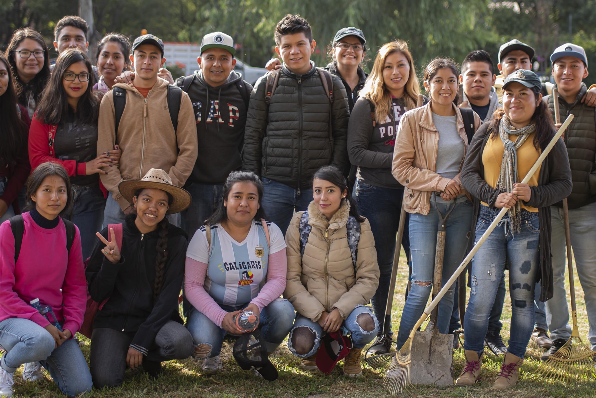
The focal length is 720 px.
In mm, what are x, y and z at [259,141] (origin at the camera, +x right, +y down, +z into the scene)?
(-269, -404, 5139)

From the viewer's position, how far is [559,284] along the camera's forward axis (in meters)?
4.95

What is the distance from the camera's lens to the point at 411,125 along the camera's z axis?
464 centimetres

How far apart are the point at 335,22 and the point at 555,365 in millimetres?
18776

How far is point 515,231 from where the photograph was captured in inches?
170

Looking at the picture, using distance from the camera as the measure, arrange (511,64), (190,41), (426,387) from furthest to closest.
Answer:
(190,41)
(511,64)
(426,387)

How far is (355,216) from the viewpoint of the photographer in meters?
4.82

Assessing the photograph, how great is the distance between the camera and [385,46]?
4.82 meters

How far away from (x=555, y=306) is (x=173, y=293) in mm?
2659

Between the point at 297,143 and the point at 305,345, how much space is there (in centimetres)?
138

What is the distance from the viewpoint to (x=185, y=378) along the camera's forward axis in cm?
468

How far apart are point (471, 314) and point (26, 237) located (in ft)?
8.88

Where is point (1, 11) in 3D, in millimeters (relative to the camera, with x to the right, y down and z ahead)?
(-11866, -7570, 29832)

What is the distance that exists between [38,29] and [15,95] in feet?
115

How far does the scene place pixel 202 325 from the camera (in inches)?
181

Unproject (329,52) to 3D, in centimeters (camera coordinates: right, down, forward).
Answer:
(25, -115, 564)

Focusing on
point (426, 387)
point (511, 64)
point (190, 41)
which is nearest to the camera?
point (426, 387)

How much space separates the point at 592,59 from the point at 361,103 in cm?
2722

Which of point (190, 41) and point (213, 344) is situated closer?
point (213, 344)

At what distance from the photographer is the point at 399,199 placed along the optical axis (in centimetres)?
503

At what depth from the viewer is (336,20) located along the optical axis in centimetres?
2235

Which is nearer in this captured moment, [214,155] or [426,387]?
[426,387]
